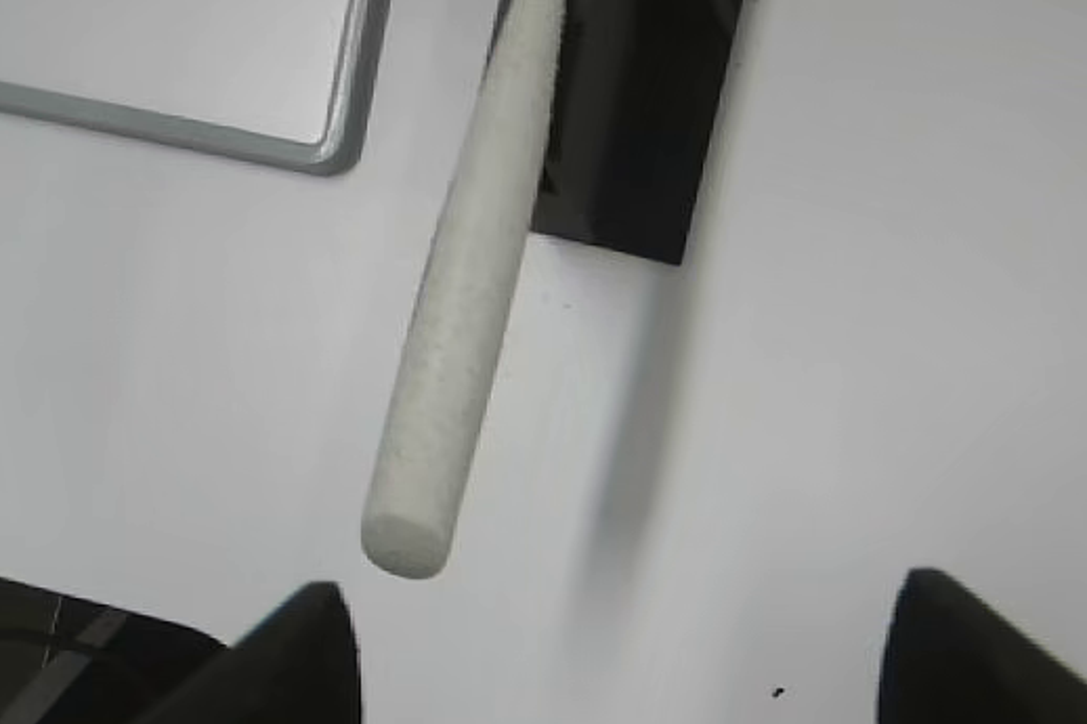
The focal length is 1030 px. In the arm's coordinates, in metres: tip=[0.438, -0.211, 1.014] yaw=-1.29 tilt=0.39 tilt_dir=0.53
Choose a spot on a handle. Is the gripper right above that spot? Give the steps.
Handle: pixel (454, 341)
Spot straight below the gripper: (680, 485)
Gap right in the picture ≈ -0.040 m
Gap up in the picture ≈ 0.042 m
Picture right, in the arm's axes = (cos(yaw), sin(yaw)) = (cos(-1.29), sin(-1.29)) = (0.277, -0.961)
Picture up, in the arm's axes = (-sin(yaw), cos(yaw)) = (0.961, 0.277)
Move = gap right × picture right + gap up × picture up = -0.040 × (0.277, -0.961) + 0.042 × (0.961, 0.277) = (0.029, 0.050) m
Goal = tip + move = (0.438, -0.211) + (0.029, 0.050) = (0.467, -0.161) m
Length of the move = √(0.029² + 0.050²) = 0.058 m
Lined up (within 0.02 m)? 0.058 ≥ 0.02, so no
